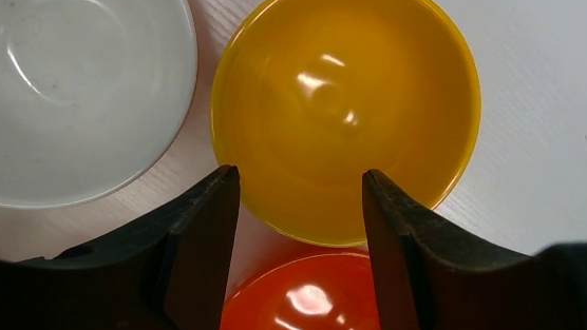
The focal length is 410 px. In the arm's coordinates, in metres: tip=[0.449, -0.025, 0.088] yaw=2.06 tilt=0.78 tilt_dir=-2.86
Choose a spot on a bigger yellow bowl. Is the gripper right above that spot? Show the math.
Bigger yellow bowl: at (346, 78)
Spot straight below the gripper: (286, 153)
Gap right in the image ≈ 0.030 m
Gap up in the image ≈ 0.034 m
Image right, in the arm's axes = (cos(yaw), sin(yaw)) = (cos(2.06), sin(2.06)) = (-0.470, 0.883)
Image up, in the arm's axes = (-sin(yaw), cos(yaw)) = (-0.883, -0.470)
Move = gap right * image right + gap up * image up = 0.030 * (-0.470, 0.883) + 0.034 * (-0.883, -0.470) = (-0.044, 0.011) m
Goal = tip + move = (0.449, -0.025) + (-0.044, 0.011) = (0.405, -0.014) m
Distance to move = sqrt((-0.044)^2 + 0.011^2) = 0.045 m
Lined up (within 0.02 m)? 0.045 >= 0.02, so no
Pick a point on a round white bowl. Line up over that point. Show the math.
Round white bowl: at (88, 45)
Spot straight below the gripper: (286, 153)
Gap right in the image ≈ -0.087 m
Gap up in the image ≈ 0.050 m
Image right, in the arm's axes = (cos(yaw), sin(yaw)) = (cos(2.06), sin(2.06)) = (-0.470, 0.883)
Image up, in the arm's axes = (-sin(yaw), cos(yaw)) = (-0.883, -0.470)
Move = gap right * image right + gap up * image up = -0.087 * (-0.470, 0.883) + 0.050 * (-0.883, -0.470) = (-0.003, -0.100) m
Goal = tip + move = (0.449, -0.025) + (-0.003, -0.100) = (0.446, -0.125) m
Distance to move = sqrt((-0.003)^2 + (-0.100)^2) = 0.100 m
Lined up before the move (within 0.02 m)? 0.100 >= 0.02, so no
